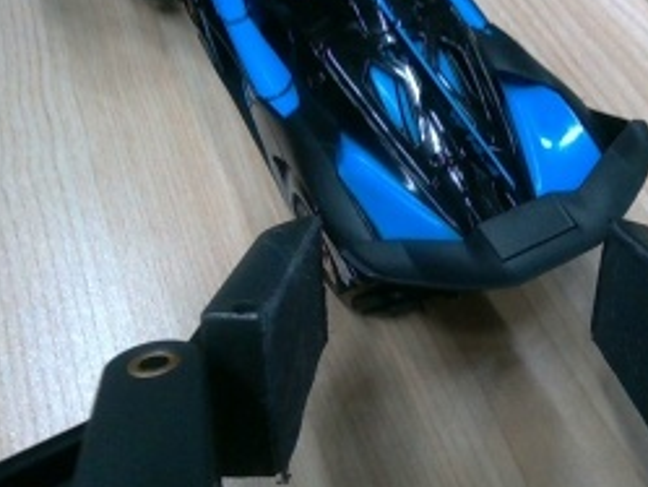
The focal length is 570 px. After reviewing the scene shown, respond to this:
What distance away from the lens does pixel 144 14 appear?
0.172 meters

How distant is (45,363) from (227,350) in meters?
0.070

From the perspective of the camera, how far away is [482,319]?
0.403ft

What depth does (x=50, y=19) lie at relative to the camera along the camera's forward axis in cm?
17.1

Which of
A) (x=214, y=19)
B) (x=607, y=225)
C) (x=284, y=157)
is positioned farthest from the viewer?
(x=214, y=19)

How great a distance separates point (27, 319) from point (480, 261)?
9.4cm

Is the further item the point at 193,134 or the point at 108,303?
the point at 193,134

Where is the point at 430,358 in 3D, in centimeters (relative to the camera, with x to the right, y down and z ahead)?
(2.3, 2.4, 11.9)

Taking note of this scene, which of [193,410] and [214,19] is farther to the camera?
[214,19]

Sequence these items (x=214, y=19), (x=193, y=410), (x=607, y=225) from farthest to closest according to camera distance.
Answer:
(x=214, y=19) → (x=607, y=225) → (x=193, y=410)

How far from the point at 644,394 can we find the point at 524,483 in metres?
0.039

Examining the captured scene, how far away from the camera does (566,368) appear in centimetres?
11.7

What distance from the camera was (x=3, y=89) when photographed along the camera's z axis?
15.8 centimetres

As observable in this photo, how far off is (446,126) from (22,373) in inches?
3.85

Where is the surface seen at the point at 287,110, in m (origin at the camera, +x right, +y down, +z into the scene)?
(-0.007, -0.028, 0.122)

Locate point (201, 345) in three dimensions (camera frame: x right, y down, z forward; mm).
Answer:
(-14, 12, 70)

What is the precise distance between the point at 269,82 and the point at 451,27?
4.3cm

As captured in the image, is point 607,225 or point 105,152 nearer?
point 607,225

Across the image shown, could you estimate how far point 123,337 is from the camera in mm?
124

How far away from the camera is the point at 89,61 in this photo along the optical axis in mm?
163

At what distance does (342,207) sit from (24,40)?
0.123 metres

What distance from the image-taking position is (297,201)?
0.344ft

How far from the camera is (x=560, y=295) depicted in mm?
125
